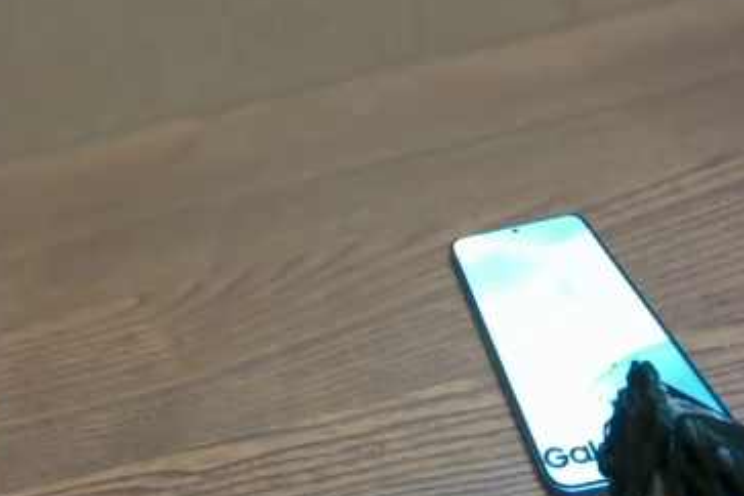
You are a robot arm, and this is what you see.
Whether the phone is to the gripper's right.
Yep.
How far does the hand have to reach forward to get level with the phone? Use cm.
17.5 centimetres.
